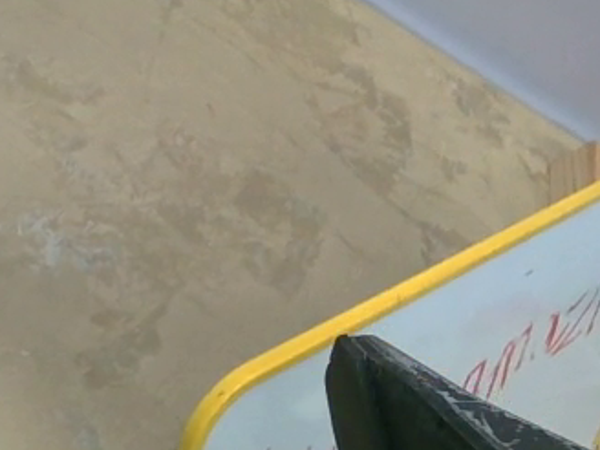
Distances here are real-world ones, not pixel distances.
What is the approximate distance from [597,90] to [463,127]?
5.54 inches

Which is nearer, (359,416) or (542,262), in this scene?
(359,416)

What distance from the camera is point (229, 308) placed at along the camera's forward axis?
520 millimetres

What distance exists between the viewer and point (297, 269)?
559 millimetres

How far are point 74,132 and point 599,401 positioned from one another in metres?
0.364

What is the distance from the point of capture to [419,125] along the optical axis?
0.683m

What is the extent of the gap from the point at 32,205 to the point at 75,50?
0.127 metres

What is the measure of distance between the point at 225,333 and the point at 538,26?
406 mm

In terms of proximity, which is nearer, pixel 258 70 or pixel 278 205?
pixel 278 205

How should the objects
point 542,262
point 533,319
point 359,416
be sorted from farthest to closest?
point 533,319 → point 542,262 → point 359,416

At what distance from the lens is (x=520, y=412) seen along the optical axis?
0.419 metres

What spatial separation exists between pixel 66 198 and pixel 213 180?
0.110 metres

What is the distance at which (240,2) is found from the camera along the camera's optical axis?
0.631 m

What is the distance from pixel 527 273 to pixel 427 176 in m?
0.331

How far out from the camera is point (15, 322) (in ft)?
1.439

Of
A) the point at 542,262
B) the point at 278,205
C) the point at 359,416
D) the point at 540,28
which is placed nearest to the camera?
the point at 359,416

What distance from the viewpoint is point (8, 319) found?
43.7 centimetres

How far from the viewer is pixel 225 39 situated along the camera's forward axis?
60.8cm

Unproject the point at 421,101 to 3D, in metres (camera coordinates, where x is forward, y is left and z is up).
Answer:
(0.695, -0.098, 0.105)

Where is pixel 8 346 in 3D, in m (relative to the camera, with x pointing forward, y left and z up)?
(0.431, 0.168, -0.070)

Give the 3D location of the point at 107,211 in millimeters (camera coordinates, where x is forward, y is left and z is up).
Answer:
(497, 125, 9)

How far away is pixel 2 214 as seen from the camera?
0.458 metres

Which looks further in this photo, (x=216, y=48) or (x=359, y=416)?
(x=216, y=48)
